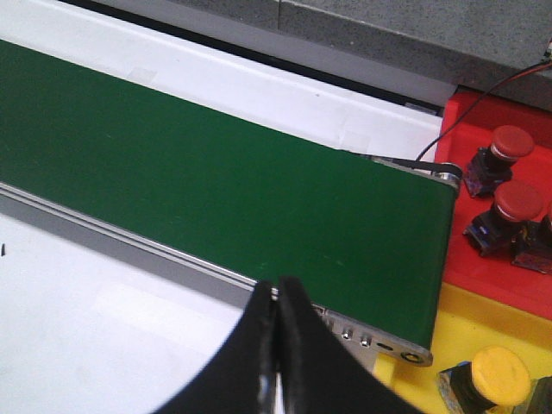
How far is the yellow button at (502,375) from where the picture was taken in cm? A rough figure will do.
~28cm
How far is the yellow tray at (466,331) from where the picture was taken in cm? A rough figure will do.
~37cm
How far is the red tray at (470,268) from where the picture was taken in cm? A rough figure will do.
~40cm
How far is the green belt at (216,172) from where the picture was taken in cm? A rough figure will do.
~37cm
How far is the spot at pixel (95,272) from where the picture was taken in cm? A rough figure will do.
~38cm
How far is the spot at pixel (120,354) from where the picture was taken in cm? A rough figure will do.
~35cm
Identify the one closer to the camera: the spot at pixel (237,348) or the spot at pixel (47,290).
the spot at pixel (237,348)
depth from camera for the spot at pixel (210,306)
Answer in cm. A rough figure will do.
~37cm
